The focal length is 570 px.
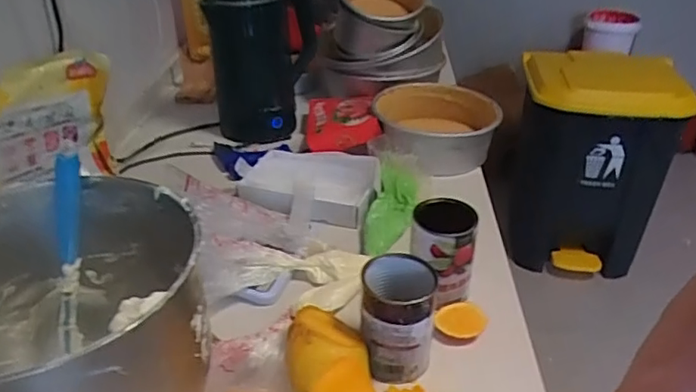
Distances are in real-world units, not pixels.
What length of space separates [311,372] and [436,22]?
90.6 cm

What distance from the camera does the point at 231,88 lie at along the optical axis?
1.012 metres

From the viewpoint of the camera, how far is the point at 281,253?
0.707 meters

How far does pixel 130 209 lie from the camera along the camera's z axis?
0.516 m

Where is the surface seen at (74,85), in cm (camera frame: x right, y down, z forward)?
(-35.7, -14.5, 74.6)

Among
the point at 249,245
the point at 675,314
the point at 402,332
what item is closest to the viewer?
the point at 675,314

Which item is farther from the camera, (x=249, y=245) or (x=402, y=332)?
(x=249, y=245)

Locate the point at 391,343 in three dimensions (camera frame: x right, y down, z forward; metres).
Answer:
(0.042, 0.141, 0.549)

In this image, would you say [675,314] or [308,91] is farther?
[308,91]

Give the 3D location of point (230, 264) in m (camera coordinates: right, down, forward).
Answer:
(-0.137, 0.080, 0.667)

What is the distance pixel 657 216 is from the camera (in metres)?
2.409

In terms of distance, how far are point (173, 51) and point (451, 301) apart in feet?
2.746

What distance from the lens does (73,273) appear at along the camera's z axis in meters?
0.488

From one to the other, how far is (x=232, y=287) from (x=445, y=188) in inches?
17.00

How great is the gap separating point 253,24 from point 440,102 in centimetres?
36.6

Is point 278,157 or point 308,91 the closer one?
point 278,157

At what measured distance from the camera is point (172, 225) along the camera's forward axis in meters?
0.526

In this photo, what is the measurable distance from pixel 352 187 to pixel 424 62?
394 mm

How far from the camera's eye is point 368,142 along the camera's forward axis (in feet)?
3.101

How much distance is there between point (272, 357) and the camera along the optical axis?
22.48 inches

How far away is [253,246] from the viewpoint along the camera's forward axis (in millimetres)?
683

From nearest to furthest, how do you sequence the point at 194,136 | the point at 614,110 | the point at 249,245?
1. the point at 249,245
2. the point at 194,136
3. the point at 614,110

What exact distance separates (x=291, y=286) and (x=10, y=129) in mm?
380
